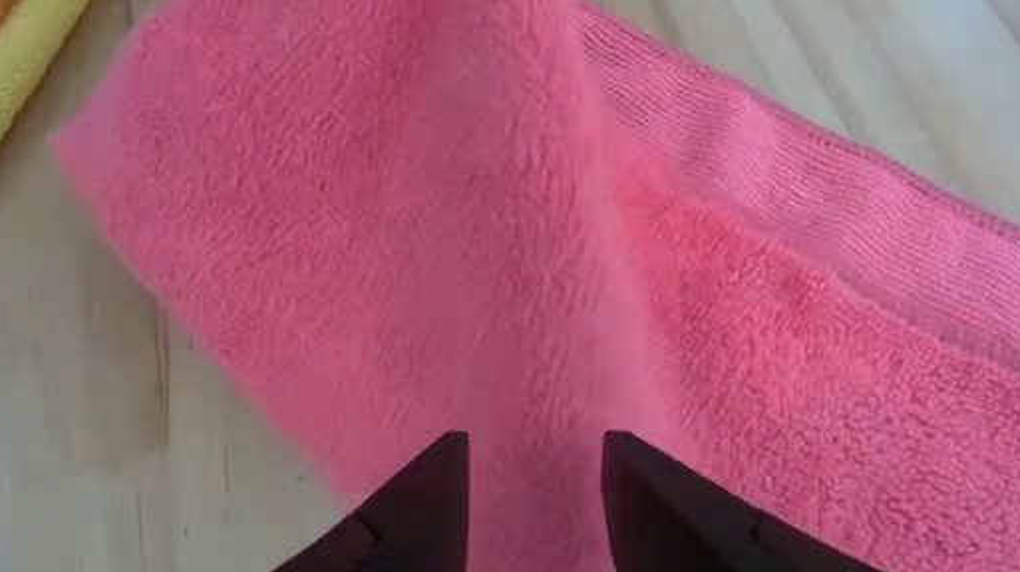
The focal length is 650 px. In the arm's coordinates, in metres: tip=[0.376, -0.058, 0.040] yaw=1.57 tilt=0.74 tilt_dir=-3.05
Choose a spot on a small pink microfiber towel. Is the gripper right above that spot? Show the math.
Small pink microfiber towel: pixel (800, 294)
Spot straight below the gripper: (549, 486)
Gap right in the picture ≈ 0.065 m
Gap up in the picture ≈ 0.049 m
Picture right, in the arm's axes = (cos(yaw), sin(yaw)) = (cos(1.57), sin(1.57)) = (0.001, 1.000)
Picture up, in the arm's axes = (-sin(yaw), cos(yaw)) = (-1.000, 0.001)
Move = gap right · picture right + gap up · picture up = 0.065 · (0.001, 1.000) + 0.049 · (-1.000, 0.001) = (-0.049, 0.065) m
New position = tip + move = (0.376, -0.058) + (-0.049, 0.065) = (0.327, 0.007) m
Distance to move = √((-0.049)² + 0.065²) = 0.081 m
Lined up (within 0.02 m)? 0.081 ≥ 0.02, so no
